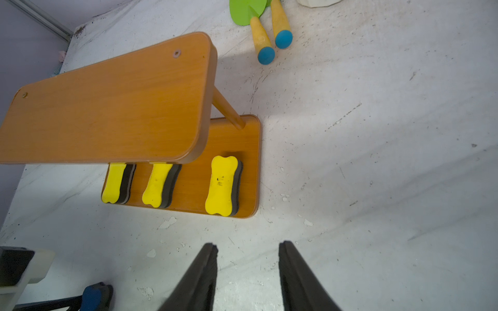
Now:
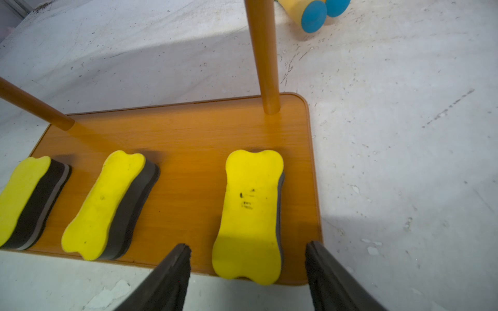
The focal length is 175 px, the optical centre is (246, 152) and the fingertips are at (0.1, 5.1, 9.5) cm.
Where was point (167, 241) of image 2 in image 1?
[188, 199]
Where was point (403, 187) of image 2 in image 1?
[305, 167]
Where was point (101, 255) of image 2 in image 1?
[159, 206]
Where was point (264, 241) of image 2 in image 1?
[226, 199]
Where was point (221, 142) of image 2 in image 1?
[212, 147]
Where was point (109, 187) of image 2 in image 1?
[158, 175]
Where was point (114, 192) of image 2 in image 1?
[161, 177]
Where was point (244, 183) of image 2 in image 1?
[219, 173]
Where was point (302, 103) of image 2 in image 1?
[257, 121]
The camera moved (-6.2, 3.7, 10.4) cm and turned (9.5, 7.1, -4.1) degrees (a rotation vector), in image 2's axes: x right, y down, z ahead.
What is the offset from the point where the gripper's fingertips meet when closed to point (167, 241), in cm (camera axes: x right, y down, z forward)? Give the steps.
Same point in image 1: (188, 199)
Lens distortion: small, but non-square pixels can throw off triangulation
Depth by eye ≈ 12.6 cm
Right of the camera ≈ -5.7 cm
Down from the camera ≈ 6.0 cm
Offset = (right, down, depth) − fingertips = (-5.7, 6.0, 12.6) − (0.1, 5.1, 9.5) = (-5.8, 0.9, 3.1) cm
If I closed now, would that point be between the fingertips? no
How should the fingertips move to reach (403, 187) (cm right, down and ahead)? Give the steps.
Same point in image 1: (305, 167)
Lens distortion: small
Corrected for the turn = (305, 167) rotated by (-9.5, -7.1, 4.1) degrees = (281, 199)
Parallax in x = 281 − 403 = -122 px
Pixels from centre = 281 − 246 = 35 px
Depth = (focal length × move right − pixels from centre × move ahead) / parallax = (175 × (-6.2) − 35 × 10.4) / (-122) = (-1085 − 364) / (-122) = -1449 / (-122) = 11.9 cm
Right of the camera ≈ 10.7 cm
Down from the camera ≈ 2.2 cm
Offset = (right, down, depth) − fingertips = (10.7, 2.2, 11.9) − (0.1, 5.1, 9.5) = (10.6, -2.9, 2.4) cm
If I closed now, would that point be between the fingertips? no
